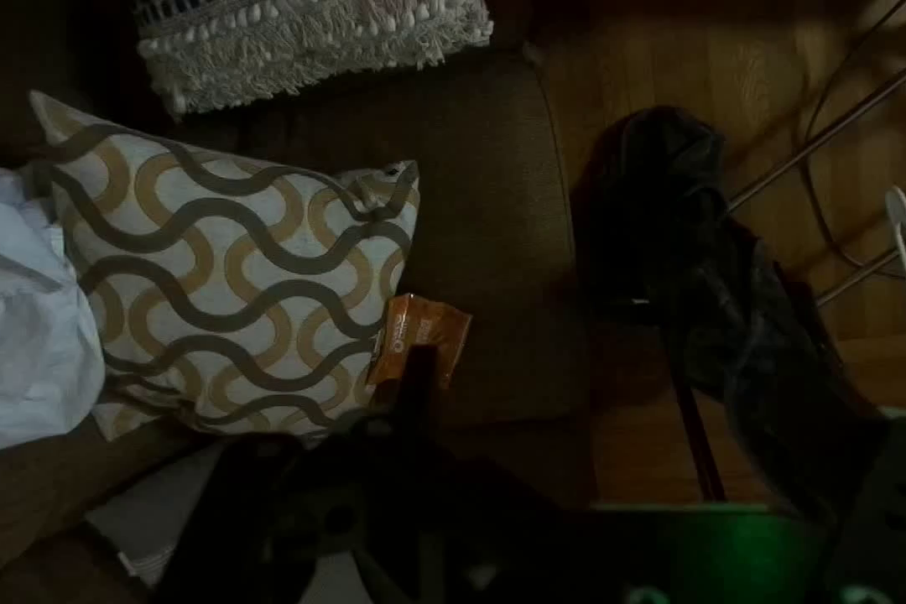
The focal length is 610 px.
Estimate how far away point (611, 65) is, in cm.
118.7
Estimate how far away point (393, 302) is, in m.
0.874
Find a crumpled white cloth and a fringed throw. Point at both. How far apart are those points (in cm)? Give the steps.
Crumpled white cloth: at (12, 310), depth ≈ 69.9 cm
Fringed throw: at (315, 50), depth ≈ 75.4 cm
Difference across the image ≈ 45.8 cm
Depth difference = 75.4 - 69.9 = 5.5 cm
Distance = sqrt(difference across the image^2 + depth difference^2) = sqrt(45.8^2 + 5.5^2) = 46.1 cm
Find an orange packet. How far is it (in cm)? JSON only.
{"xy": [436, 324], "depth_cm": 89.2}
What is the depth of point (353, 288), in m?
0.823
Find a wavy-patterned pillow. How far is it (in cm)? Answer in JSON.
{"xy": [231, 285], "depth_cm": 76.4}
